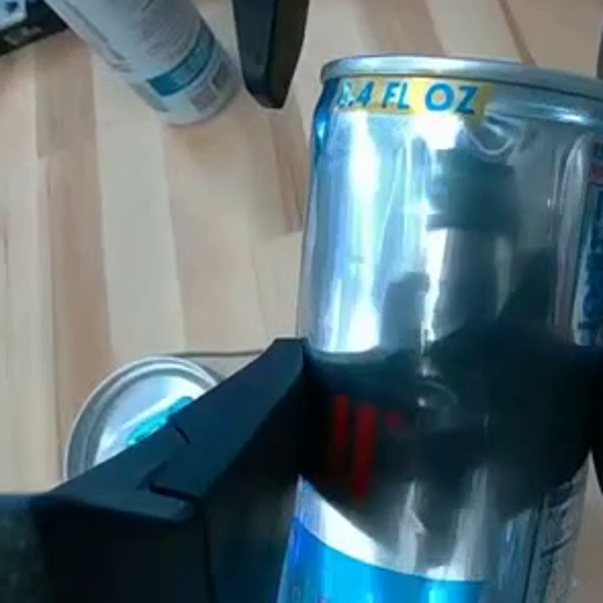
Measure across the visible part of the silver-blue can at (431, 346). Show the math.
True span: about 4.3 cm
Opposite edges: (303, 333), (597, 363)
Span in the image = sqrt((597 - 303)^2 + (363 - 333)^2) = 296 px
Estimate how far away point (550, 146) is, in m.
0.085
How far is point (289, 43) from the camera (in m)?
0.111
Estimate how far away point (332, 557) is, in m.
0.095
